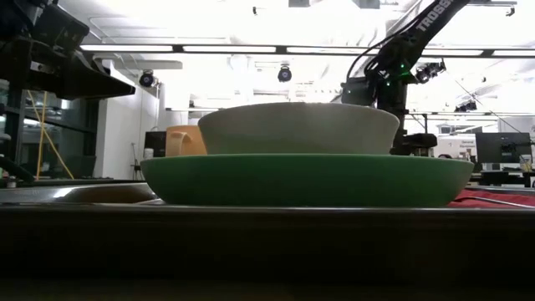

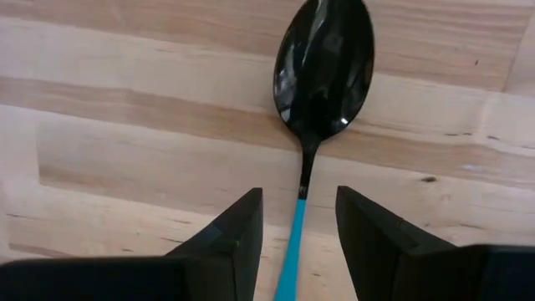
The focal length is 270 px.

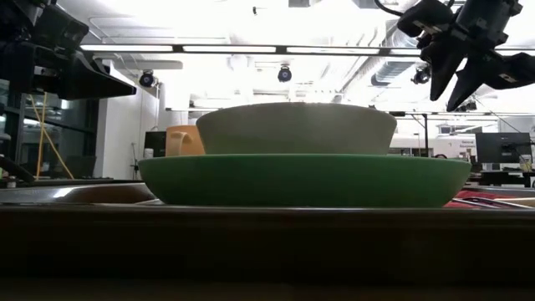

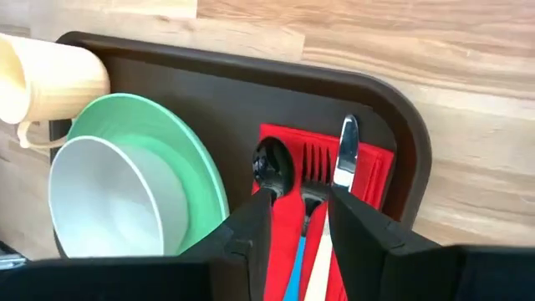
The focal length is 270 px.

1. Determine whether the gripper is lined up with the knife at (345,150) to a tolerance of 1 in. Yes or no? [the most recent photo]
No
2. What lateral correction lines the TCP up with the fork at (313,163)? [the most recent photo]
It comes to 1 in to the right.
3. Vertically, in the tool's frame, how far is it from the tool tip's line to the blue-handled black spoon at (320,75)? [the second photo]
Offset is 2 in up.
